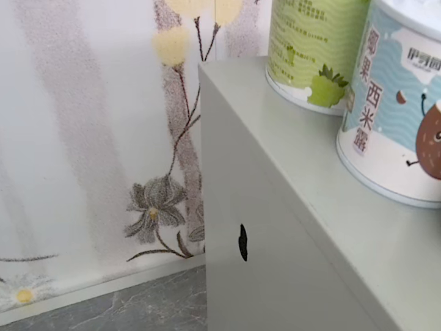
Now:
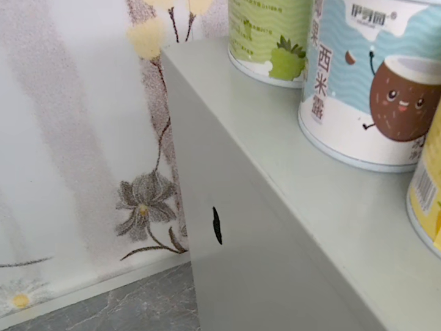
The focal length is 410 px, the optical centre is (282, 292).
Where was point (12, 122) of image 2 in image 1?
[31, 119]
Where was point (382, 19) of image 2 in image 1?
[438, 64]
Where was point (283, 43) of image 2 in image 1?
[325, 71]
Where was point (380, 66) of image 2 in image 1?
[431, 108]
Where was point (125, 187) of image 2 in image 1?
[137, 190]
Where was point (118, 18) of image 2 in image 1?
[144, 23]
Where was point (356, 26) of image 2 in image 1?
[411, 69]
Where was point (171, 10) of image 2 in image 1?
[197, 19]
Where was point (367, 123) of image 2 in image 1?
[411, 160]
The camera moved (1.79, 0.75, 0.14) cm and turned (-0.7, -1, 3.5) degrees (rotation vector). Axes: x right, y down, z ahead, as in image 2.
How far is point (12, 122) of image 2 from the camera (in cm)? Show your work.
In image 1: (31, 119)
Lens distortion: small, but non-square pixels can throw off triangulation
Depth by eye ≈ 42.6 cm
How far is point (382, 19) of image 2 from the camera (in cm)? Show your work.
In image 1: (438, 64)
Lens distortion: small, but non-square pixels can throw off triangulation
Depth by eye ≈ 13.7 cm
